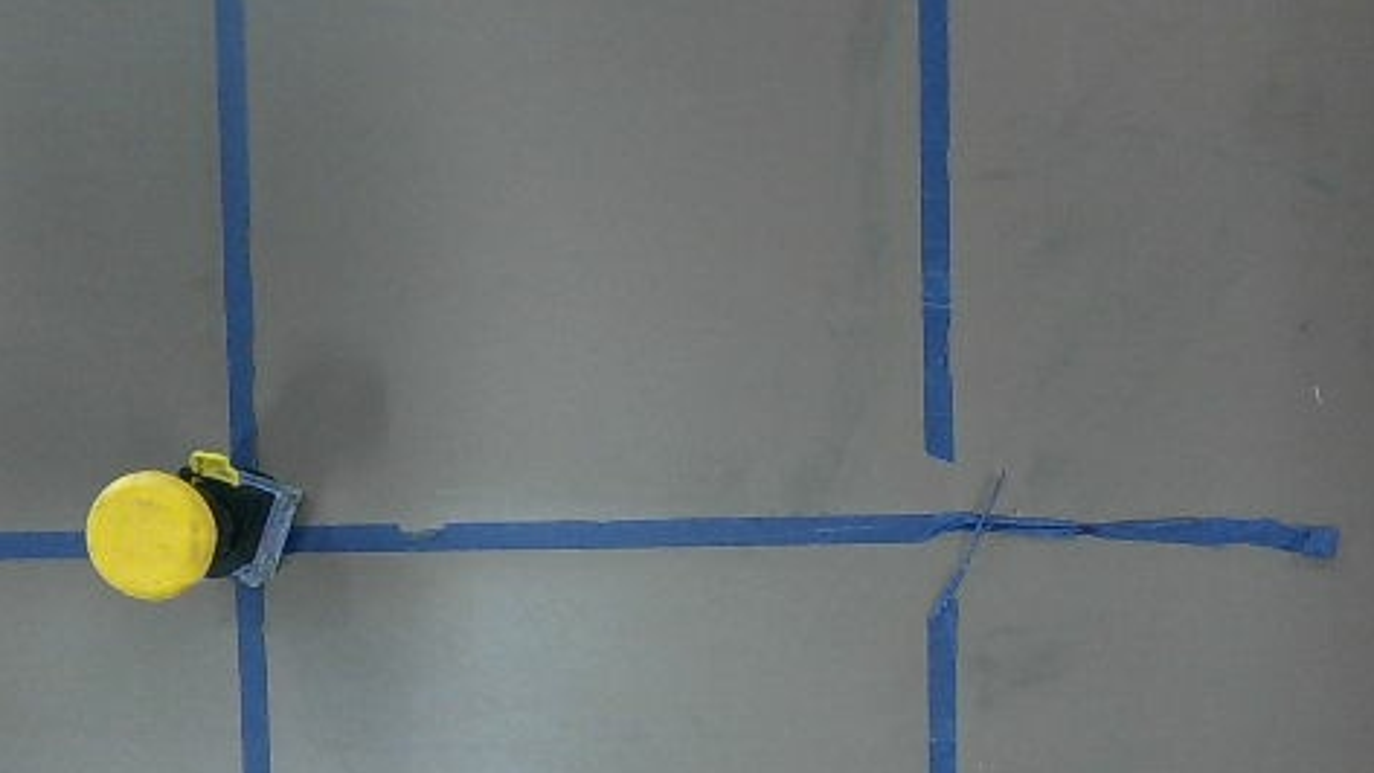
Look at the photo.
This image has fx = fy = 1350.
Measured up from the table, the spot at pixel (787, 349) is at 0.000 m.
